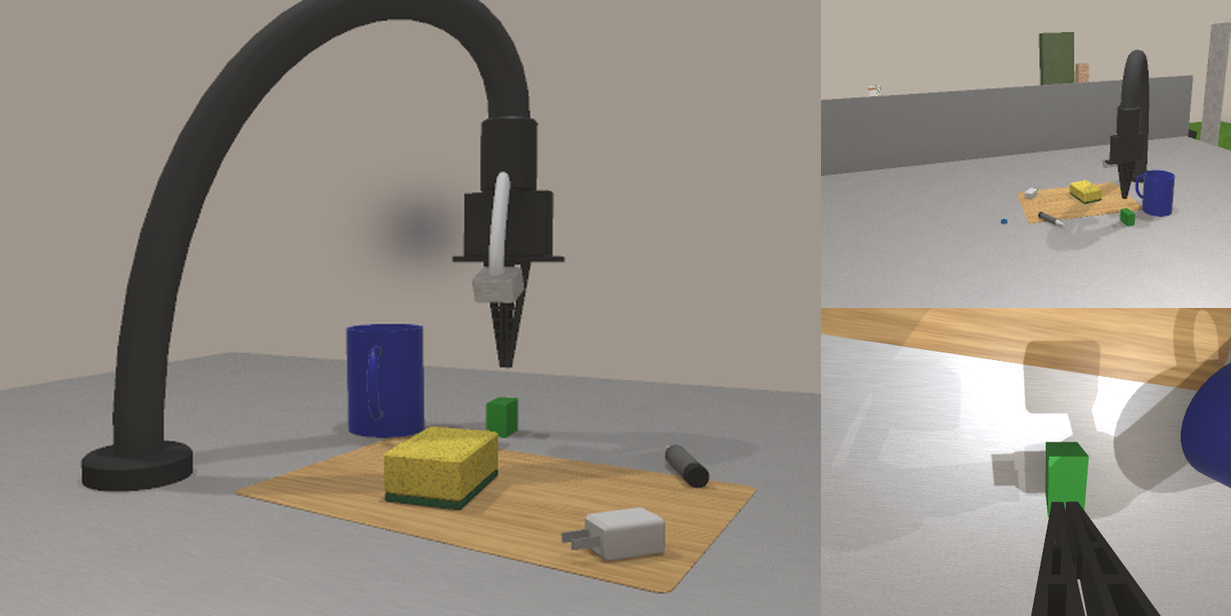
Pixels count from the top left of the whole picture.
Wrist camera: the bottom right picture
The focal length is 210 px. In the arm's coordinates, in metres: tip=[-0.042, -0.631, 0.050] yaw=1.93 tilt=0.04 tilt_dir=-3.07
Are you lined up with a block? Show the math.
Block: at (1066, 473)
Where the gripper would land: (1055, 477)
Error right in the picture ≈ 0.006 m
Error up in the picture ≈ 0.001 m
Picture right, in the arm's axes = (cos(yaw), sin(yaw)) = (cos(1.93), sin(1.93)) = (-0.352, 0.936)
Picture up, in the arm's axes = (-sin(yaw), cos(yaw)) = (-0.936, -0.352)
Move = error right × picture right + error up × picture up = 0.006 × (-0.352, 0.936) + 0.001 × (-0.936, -0.352) = (-0.003, 0.005) m
Target = tip + move = (-0.042, -0.631) + (-0.003, 0.005) = (-0.045, -0.626) m
Length of the move = √((-0.003)² + 0.005²) = 0.006 m
Lined up (within 0.02 m)? 0.006 < 0.02, so yes
